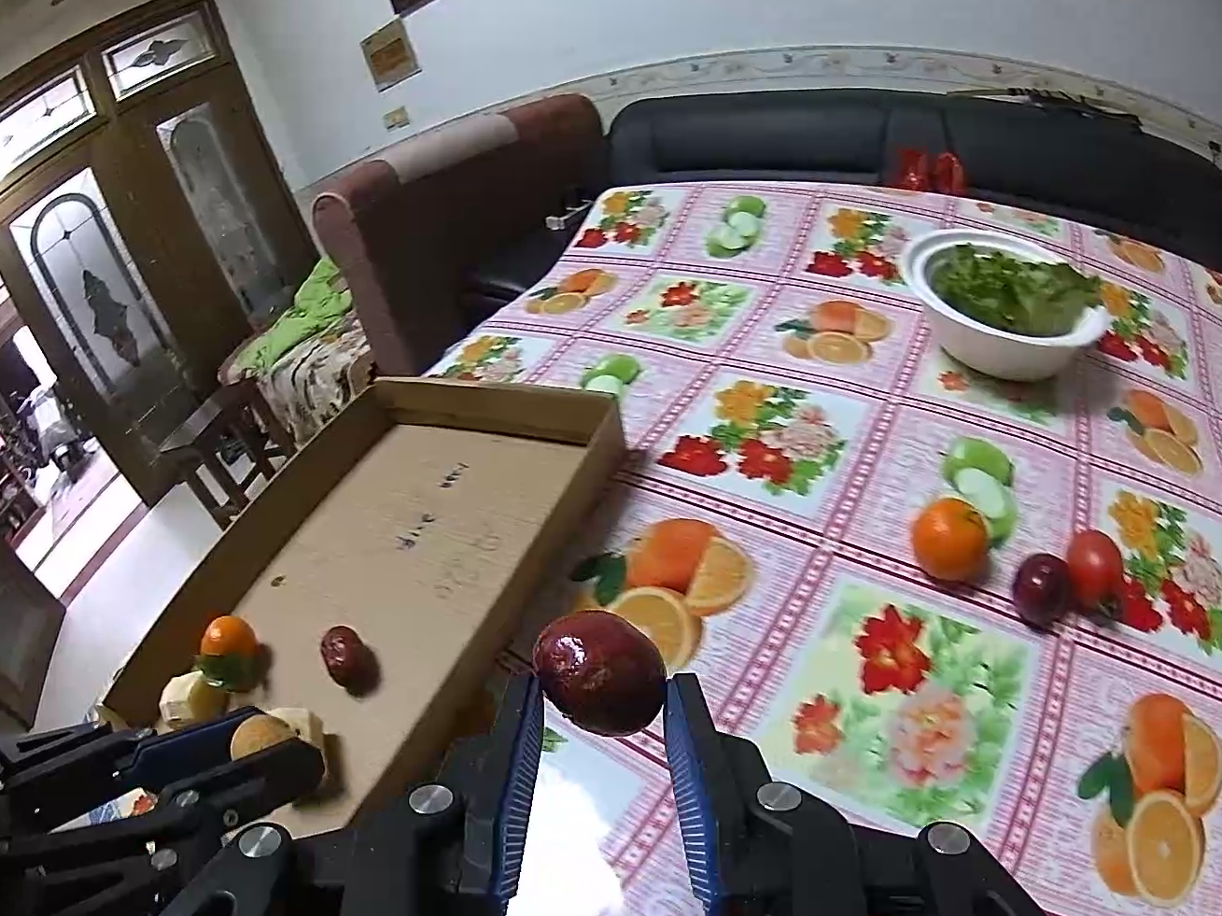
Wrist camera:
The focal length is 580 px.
For the dark red fruit at <600, 670>, is its width over 2.4 in? (Y/N)

N

